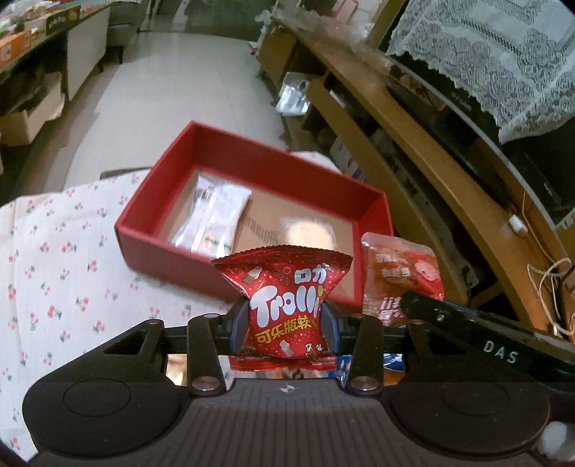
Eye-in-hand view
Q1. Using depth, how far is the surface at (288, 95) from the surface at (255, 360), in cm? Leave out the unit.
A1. 97.5

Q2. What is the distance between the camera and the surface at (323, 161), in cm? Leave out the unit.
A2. 48.2

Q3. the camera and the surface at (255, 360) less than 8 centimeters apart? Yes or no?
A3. no

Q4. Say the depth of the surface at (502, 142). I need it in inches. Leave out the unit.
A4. 16.6

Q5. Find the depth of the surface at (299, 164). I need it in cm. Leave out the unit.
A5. 34.2

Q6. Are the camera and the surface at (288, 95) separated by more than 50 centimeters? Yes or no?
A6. yes

